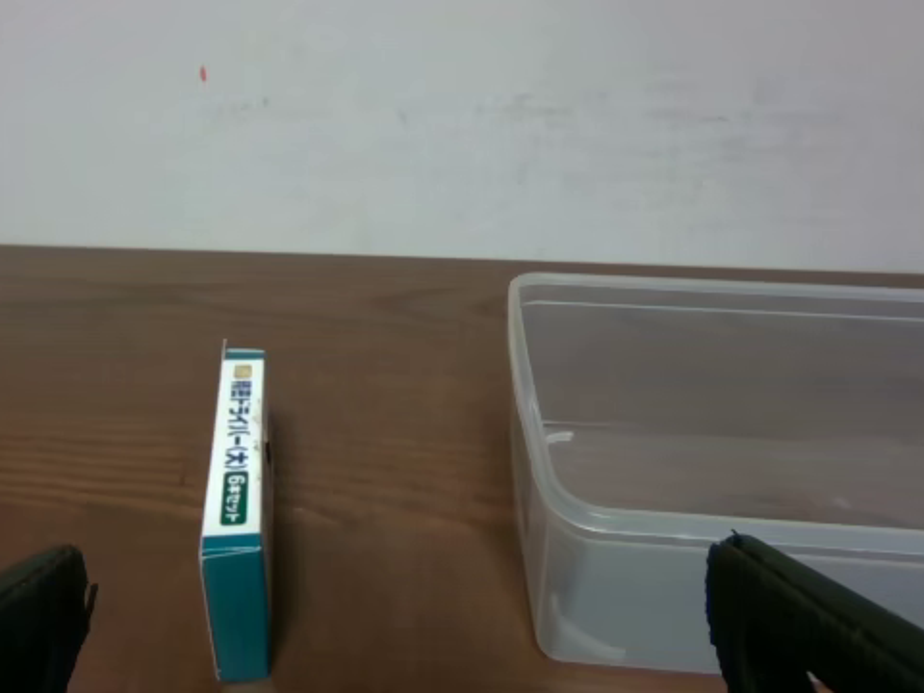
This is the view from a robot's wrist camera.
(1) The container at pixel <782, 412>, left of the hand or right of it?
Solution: Right, judging by the image.
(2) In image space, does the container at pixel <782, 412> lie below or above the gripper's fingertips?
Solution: In the camera image, the container at pixel <782, 412> is above the gripper's fingertips.
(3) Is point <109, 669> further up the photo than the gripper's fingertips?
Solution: No.
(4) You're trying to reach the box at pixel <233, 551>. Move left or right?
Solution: I'm going with left.
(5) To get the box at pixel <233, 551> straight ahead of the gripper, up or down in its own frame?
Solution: You'd move down.
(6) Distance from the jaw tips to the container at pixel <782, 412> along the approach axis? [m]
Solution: 0.241 m.
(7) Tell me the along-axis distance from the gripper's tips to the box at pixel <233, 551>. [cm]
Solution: That'd be 9.1 cm.
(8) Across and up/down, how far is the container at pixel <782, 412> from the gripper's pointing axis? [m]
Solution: Go 0.226 m right and 0.124 m down.
